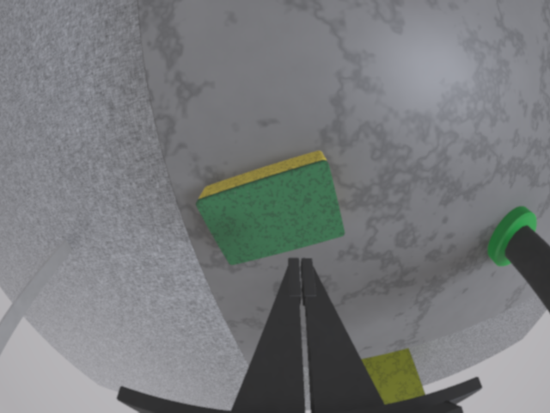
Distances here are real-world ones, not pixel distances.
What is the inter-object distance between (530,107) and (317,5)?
0.250 metres

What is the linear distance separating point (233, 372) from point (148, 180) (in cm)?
212.1

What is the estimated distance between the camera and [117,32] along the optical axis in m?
0.761

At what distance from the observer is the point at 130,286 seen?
4.988 ft

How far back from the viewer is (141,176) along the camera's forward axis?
3.649ft

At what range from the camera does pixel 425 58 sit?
5.66 inches

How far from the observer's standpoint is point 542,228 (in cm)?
22.6

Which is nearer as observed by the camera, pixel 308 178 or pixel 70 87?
pixel 308 178

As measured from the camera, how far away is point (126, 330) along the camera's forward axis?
1854 mm

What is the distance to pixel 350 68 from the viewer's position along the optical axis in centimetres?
15.4

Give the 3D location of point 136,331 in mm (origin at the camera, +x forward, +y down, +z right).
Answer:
(1841, 1149, -1303)

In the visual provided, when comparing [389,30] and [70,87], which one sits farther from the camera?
[70,87]

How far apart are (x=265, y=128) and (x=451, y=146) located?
0.166m

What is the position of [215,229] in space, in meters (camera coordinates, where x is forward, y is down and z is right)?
(0.187, 0.018, -0.046)

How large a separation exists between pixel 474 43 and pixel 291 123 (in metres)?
0.184

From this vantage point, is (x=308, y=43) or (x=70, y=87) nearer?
(x=308, y=43)

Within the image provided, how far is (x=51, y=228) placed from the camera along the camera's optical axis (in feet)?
4.240

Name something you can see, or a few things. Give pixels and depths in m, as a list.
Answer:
- sponge [272,209]: 0.178 m
